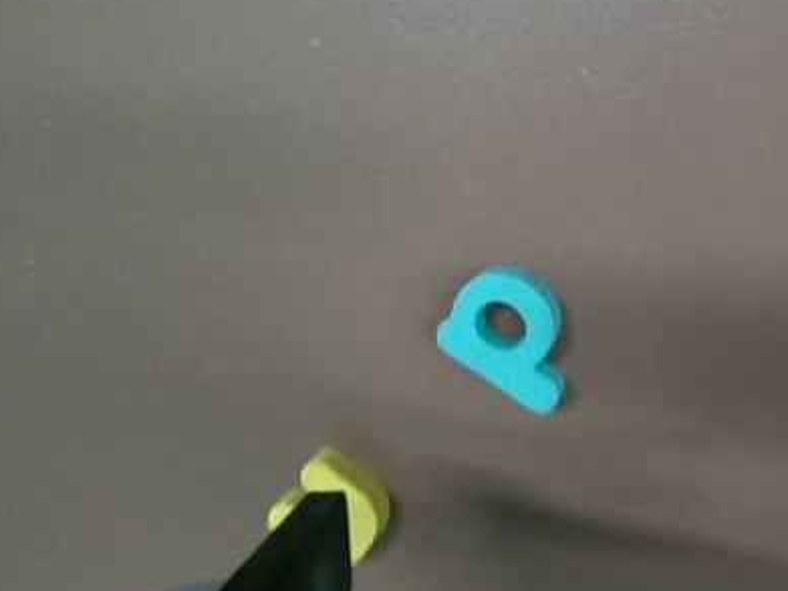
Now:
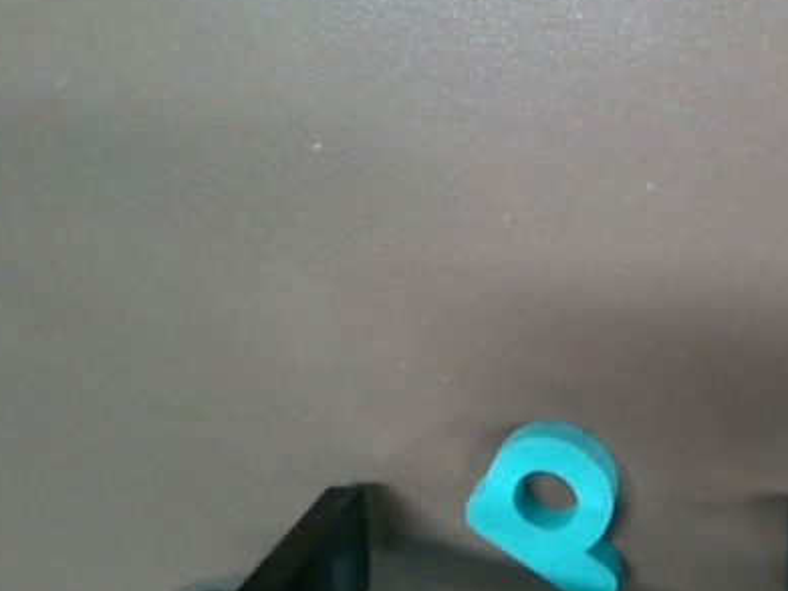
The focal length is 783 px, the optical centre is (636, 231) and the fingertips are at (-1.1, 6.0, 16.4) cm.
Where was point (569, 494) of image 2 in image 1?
[521, 326]
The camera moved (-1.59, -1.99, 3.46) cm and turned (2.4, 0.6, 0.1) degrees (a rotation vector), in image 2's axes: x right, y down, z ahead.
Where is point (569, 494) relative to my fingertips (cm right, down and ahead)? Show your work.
Match in image 1: (521, 326)
Lens distortion: small
Without the rotation = (521, 326) rotated by (-2.4, -0.6, -0.1) degrees = (512, 360)
Parallax in y = 360 − 494 = -134 px
Pixels from centre = 360 − 231 = 129 px
Depth = (focal length × move down − pixels from centre × move ahead) ÷ parallax = (783 × (-1.99) − 129 × 3.46) ÷ (-134) = (-1558.17 − 446.34) ÷ (-134) = -2004.51 ÷ (-134) = 15.0 cm
Right of the camera = (x − centre x) × depth ÷ focal length = (569 − 636) × 15.0 ÷ 783 = -1.3 cm
Down from the camera = (y − centre y) × depth ÷ focal length = (494 − 231) × 15.0 ÷ 783 = 5.0 cm
From the fingertips = (right, down, depth) − fingertips = (-1.3, 5.0, 15.0) − (-1.1, 6.0, 16.4) = (-0.2, -1.0, -1.4) cm
Is that point where the fingertips would close? maybe
